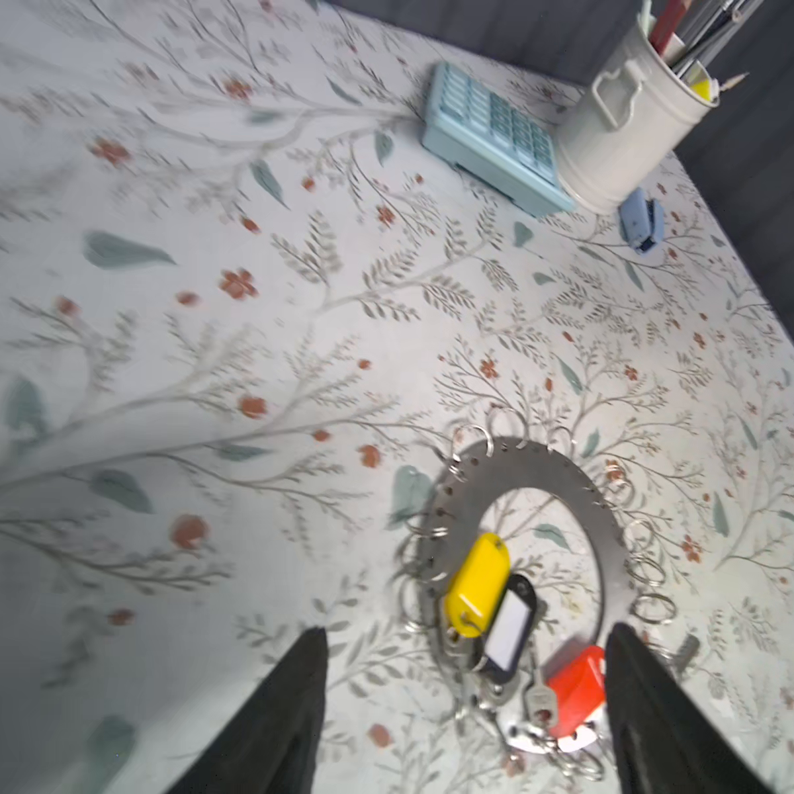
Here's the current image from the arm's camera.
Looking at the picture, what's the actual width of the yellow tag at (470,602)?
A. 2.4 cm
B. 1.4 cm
A.
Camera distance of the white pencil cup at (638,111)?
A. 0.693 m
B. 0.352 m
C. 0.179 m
B.
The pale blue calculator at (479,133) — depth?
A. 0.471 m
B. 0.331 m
B.
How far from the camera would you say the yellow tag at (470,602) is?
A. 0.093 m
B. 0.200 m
B.
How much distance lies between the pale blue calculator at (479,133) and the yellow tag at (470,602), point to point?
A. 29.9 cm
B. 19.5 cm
A.
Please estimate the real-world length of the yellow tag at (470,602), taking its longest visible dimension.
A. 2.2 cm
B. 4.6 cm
B.
